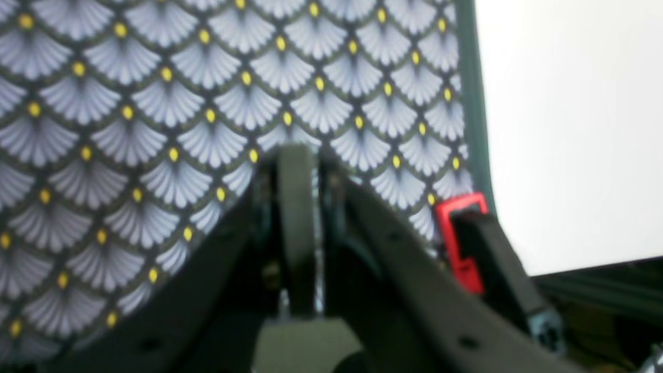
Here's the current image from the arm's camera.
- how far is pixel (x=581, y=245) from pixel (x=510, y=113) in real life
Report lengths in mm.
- 97 millimeters
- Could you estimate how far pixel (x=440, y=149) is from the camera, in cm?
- 23.9 centimeters
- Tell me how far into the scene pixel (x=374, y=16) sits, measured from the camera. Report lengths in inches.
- 9.0 inches
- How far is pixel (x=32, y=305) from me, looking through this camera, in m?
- 0.176 meters
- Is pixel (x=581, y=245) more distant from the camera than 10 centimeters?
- yep
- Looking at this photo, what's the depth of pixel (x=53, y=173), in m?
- 0.182 meters
